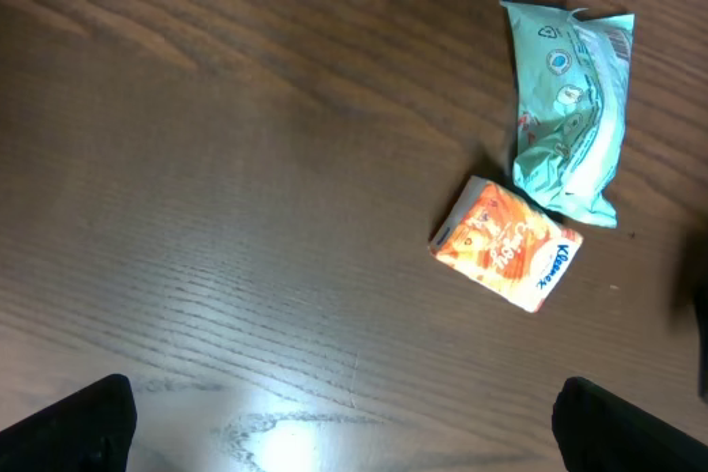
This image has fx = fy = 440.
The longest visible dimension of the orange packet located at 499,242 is 7 cm.
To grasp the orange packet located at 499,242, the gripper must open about 5 cm.
